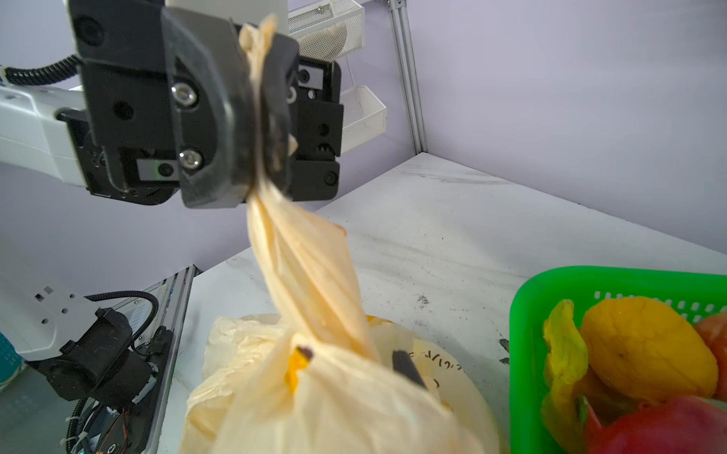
the green basket at [596, 281] left or right of hand ... Right.
measured fingertip distance to the yellow fake fruit at [649, 356] ... 0.202 meters.
the bag at [301, 388] left or right of hand ... Left.
